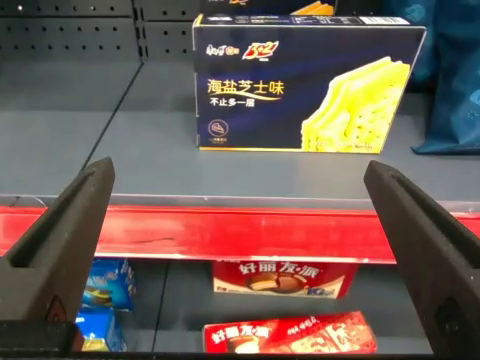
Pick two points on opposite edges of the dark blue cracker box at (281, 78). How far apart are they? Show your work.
Physical size ≈ 16.0 cm
Opposite edges: (194, 76), (407, 81)
Size in pixels = √((407 - 194)² + (81 - 76)²) = 213 px
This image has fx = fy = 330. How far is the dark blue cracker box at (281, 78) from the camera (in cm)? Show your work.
Depth = focal length × physical size / size in pixels = 330 × 16.0 / 213 = 24.8 cm
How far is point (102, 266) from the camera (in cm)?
53.9
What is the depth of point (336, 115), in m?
0.264
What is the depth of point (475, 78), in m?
0.265
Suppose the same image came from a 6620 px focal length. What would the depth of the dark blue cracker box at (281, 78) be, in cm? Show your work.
Depth = focal length × physical size / size in pixels = 6620 × 16.0 / 213 = 497.3 cm
